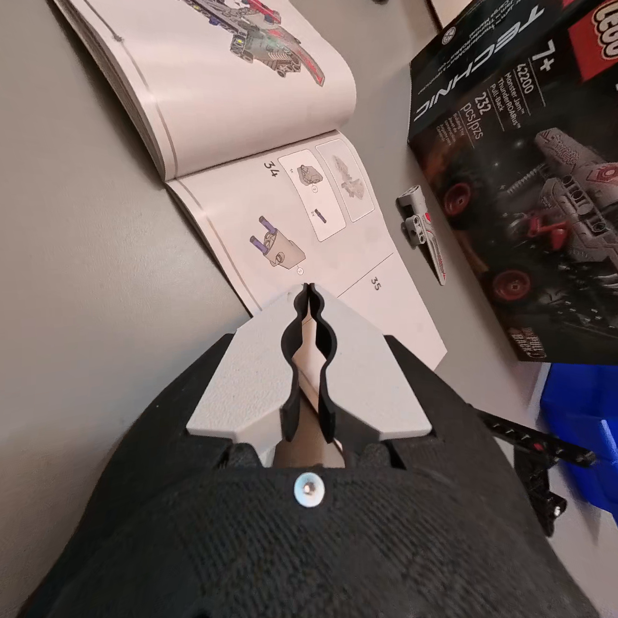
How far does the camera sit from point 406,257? 21.0 centimetres.
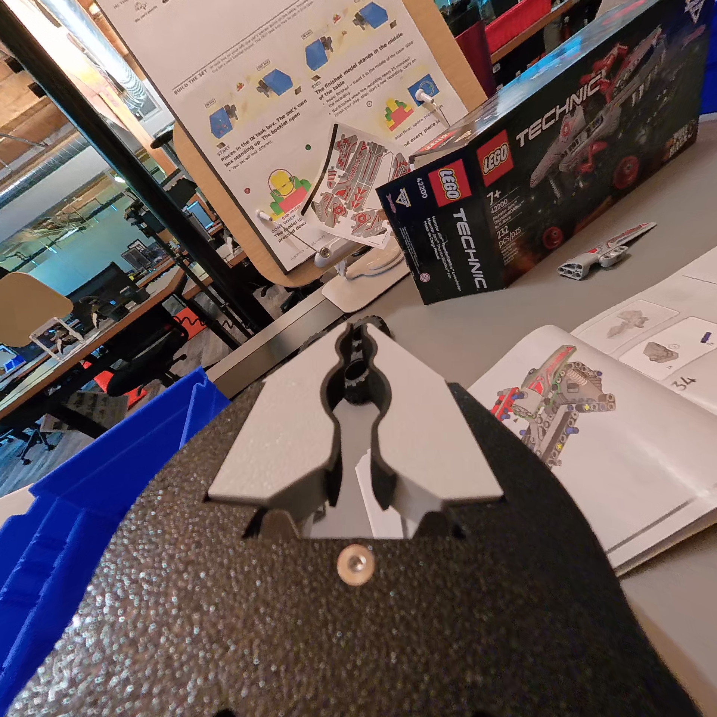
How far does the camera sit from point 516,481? 6.8 centimetres.
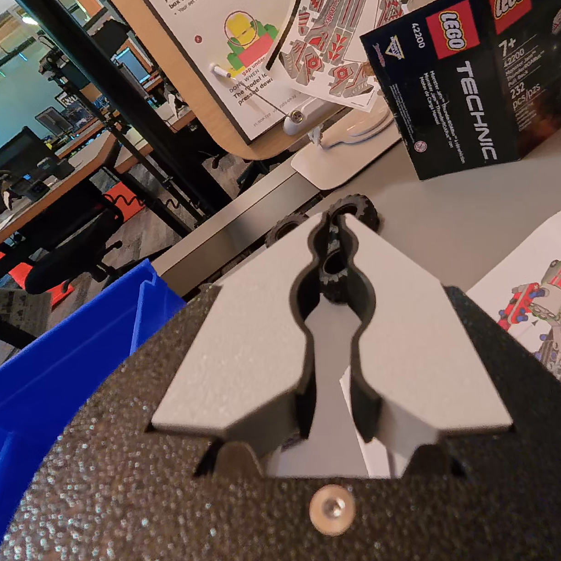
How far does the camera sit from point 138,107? 68.7 centimetres.
